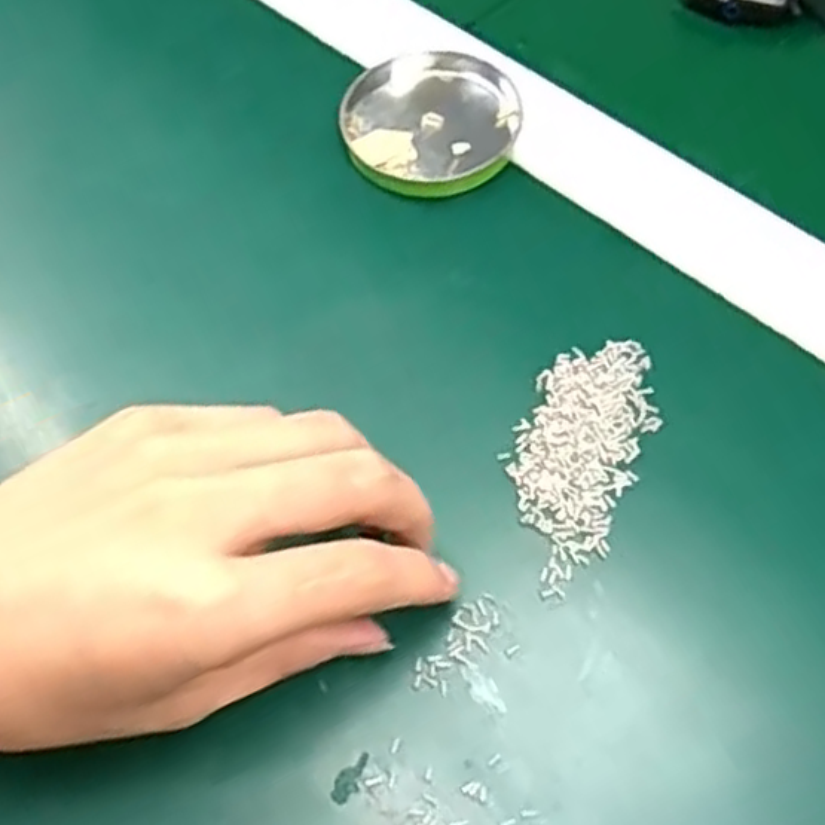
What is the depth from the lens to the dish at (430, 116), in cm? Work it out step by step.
Edges: (337, 124), (521, 124)
Physical size across the line of sight: about 6.9 cm
Size in the image = 521 - 337 = 184 px
Focal length: about 990 px
Distance = focal length * physical size / size in the image = 990 * 6.9 / 184 = 37.1 cm
